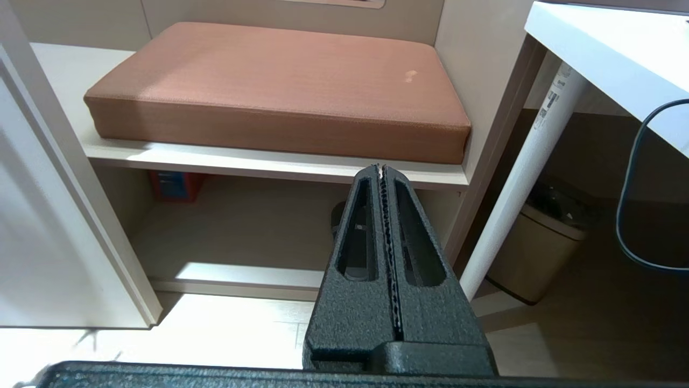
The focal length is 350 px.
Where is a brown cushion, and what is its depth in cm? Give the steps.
Pixel: (280, 80)
Edge pixels: (104, 76), (461, 104)
Apparent span = √((461 − 104)² + (104 − 76)²) = 358 px
True span ≈ 65.9 cm
Depth = focal length × true span ÷ apparent span = 350 × 65.9 ÷ 358 = 64.4 cm
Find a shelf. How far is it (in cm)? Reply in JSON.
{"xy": [269, 165], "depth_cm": 61.8}
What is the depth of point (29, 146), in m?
0.480
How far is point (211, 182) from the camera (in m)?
1.076
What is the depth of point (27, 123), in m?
0.458
